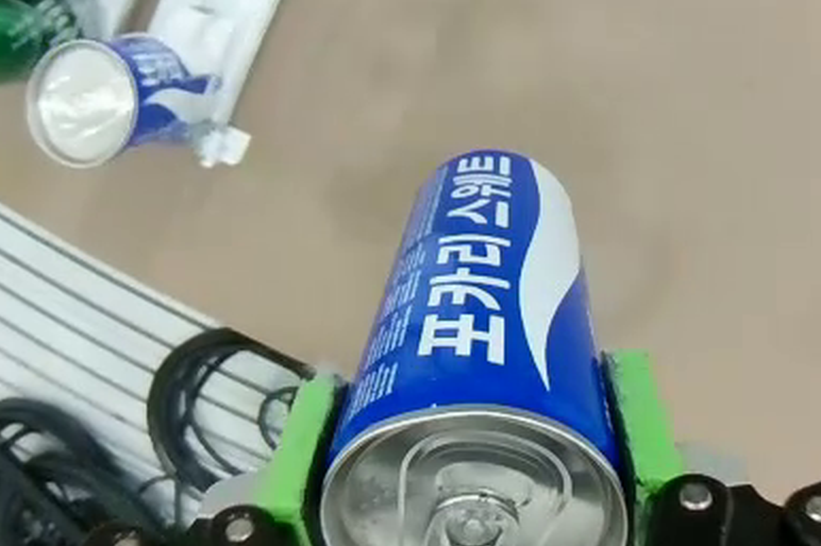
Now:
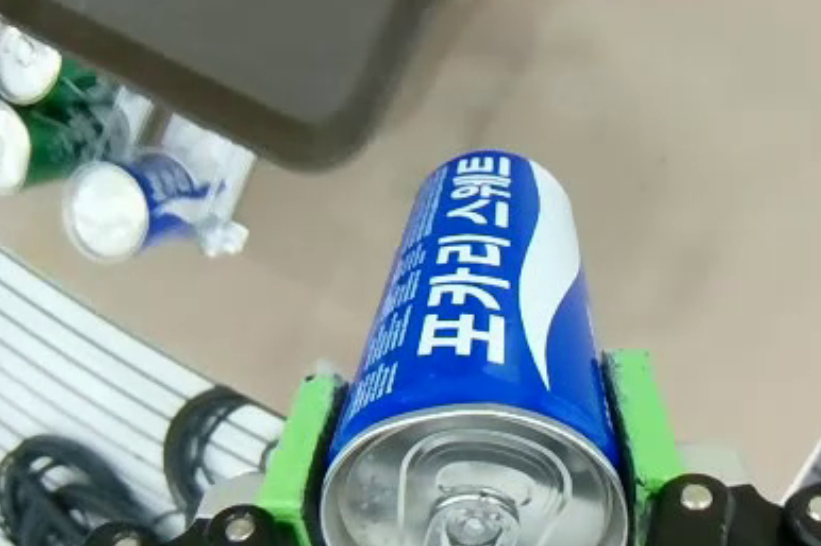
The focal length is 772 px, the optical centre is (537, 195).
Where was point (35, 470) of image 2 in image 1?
[4, 439]
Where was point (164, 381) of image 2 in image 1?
[147, 329]
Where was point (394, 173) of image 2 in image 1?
[426, 63]
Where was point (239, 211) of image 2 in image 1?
[238, 113]
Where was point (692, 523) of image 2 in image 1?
on the gripper
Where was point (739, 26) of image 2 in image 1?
out of view
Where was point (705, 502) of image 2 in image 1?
on the gripper
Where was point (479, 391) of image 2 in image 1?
on the gripper
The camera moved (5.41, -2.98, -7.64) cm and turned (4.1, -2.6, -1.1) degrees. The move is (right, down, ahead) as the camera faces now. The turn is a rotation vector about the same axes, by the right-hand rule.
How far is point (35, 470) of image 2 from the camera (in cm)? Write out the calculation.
Same point in image 1: (4, 439)
Lens distortion: too large to triangulate
Depth ≈ 64.5 cm
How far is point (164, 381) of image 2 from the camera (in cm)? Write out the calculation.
Same point in image 1: (147, 329)
Lens distortion: too large to triangulate
Depth ≈ 66.1 cm
